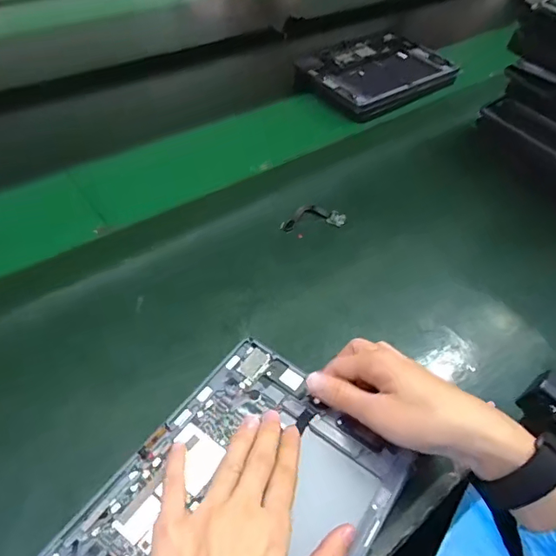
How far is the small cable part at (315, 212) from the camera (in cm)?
57.2
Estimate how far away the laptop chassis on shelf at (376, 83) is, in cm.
80.2
